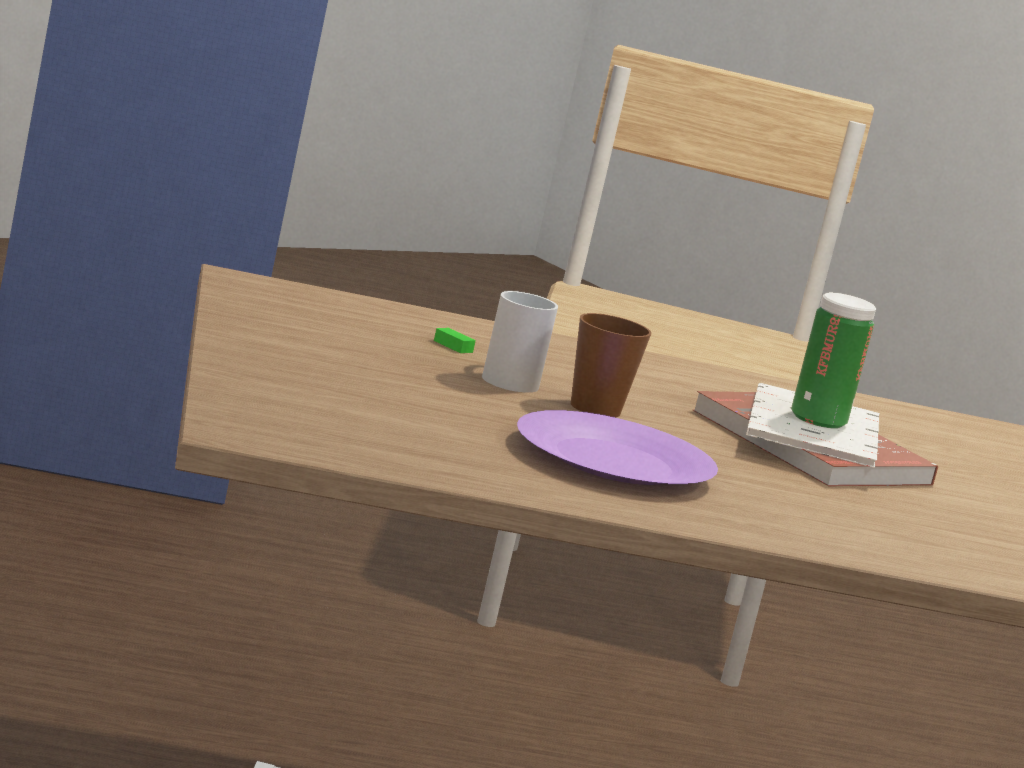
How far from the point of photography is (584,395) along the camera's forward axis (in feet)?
10.242

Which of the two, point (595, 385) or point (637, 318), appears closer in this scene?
point (595, 385)

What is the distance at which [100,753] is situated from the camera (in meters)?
3.395

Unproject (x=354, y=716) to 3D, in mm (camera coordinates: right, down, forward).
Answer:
(-213, 450, 3687)

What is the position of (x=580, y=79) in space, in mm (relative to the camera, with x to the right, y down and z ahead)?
(165, -734, 6571)

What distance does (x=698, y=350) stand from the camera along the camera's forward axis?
4.150 metres

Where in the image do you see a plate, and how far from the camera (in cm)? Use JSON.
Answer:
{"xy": [617, 448], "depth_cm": 300.1}

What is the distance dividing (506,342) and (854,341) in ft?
1.313

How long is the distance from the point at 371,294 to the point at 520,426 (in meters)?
3.037

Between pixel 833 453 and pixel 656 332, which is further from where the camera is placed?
pixel 656 332

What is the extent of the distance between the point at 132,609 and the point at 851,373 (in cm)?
122.9

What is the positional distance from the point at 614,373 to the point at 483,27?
334.8 centimetres

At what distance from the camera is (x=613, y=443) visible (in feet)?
9.896

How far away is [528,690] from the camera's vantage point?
3.920 m

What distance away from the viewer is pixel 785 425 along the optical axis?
3.137 metres

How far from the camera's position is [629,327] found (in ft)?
10.373

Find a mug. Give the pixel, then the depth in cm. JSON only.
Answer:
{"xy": [519, 341], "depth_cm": 313.3}

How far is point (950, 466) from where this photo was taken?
3262mm

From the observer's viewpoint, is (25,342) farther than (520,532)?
Yes
